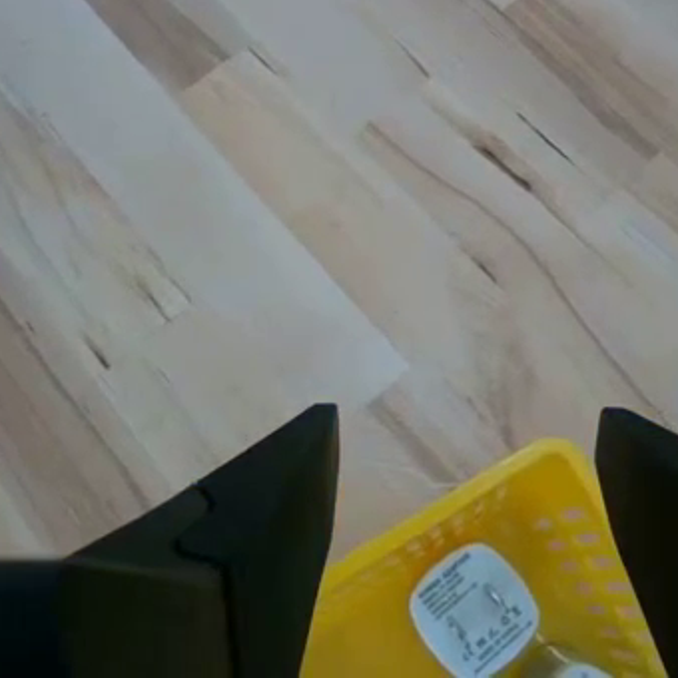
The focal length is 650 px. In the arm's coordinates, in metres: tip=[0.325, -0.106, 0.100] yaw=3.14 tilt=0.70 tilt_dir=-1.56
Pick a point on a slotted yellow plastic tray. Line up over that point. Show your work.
Slotted yellow plastic tray: pixel (553, 485)
Where the gripper would land: (445, 492)
Offset right in the image ≈ 0.027 m
Offset up in the image ≈ -0.002 m
Image right, in the arm's axes = (cos(yaw), sin(yaw)) = (cos(3.14), sin(3.14)) = (-1.000, 0.002)
Image up, in the arm's axes = (-sin(yaw), cos(yaw)) = (-0.002, -1.000)
Move = offset right × image right + offset up × image up = 0.027 × (-1.000, 0.002) + (-0.002) × (-0.002, -1.000) = (-0.027, 0.002) m
New position = tip + move = (0.325, -0.106) + (-0.027, 0.002) = (0.298, -0.104) m
Length of the move = √((-0.027)² + 0.002²) = 0.027 m
Lined up to begin with (within 0.02 m)? 0.027 ≥ 0.02, so no
